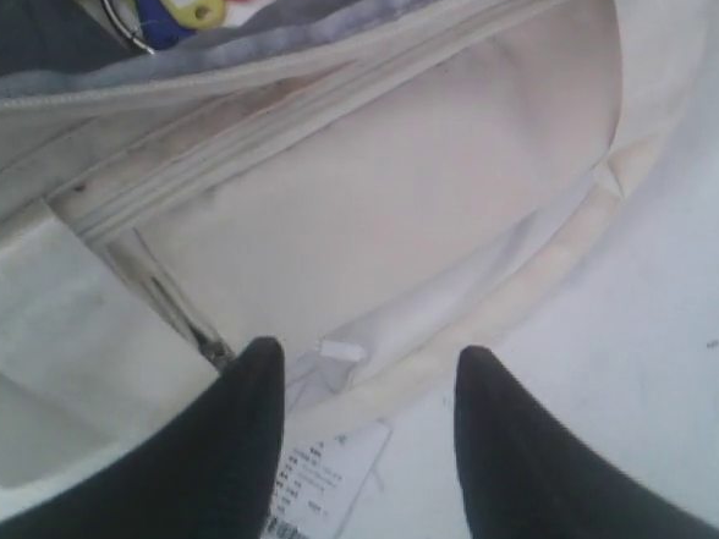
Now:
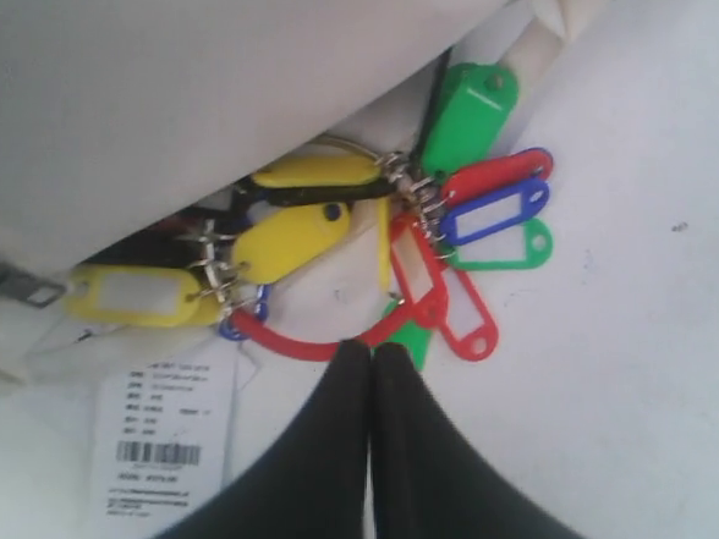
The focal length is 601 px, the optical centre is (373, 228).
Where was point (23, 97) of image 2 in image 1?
[275, 276]
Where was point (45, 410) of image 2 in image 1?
hidden
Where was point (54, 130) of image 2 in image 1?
[285, 293]
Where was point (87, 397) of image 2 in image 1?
hidden
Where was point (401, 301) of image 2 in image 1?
hidden
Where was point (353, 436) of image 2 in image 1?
on the gripper
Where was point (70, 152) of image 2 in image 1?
[289, 305]
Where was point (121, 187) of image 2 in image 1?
[310, 325]
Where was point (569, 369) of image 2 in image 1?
[633, 459]
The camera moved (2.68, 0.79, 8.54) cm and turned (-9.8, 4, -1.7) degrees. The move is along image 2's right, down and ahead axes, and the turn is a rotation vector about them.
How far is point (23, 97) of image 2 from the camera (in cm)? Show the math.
Match in image 1: (275, 276)
Lens distortion: small
Without the rotation = (275, 276) rotated by (9.8, -4, 1.7) degrees = (231, 169)
Parallax in x = 231 − 23 = 208 px
Pixels from centre = 231 − 373 = -142 px
Depth = (focal length × move right − pixels from centre × move ahead) ÷ parallax = (601 × 2.68 − (-142) × 8.54) ÷ 208 = (1610.68 − (-1212.68)) ÷ 208 = 2823.36 ÷ 208 = 13.6 cm
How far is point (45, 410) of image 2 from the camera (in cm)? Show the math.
Match in image 1: hidden, so can't triangulate
Depth ≈ 23.4 cm
